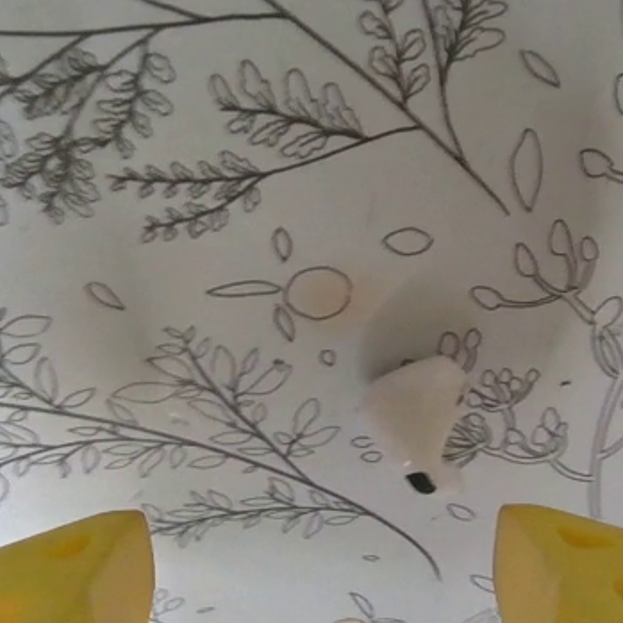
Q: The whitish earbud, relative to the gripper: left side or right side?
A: Right
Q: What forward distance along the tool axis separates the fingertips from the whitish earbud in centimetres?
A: ~1.8 cm
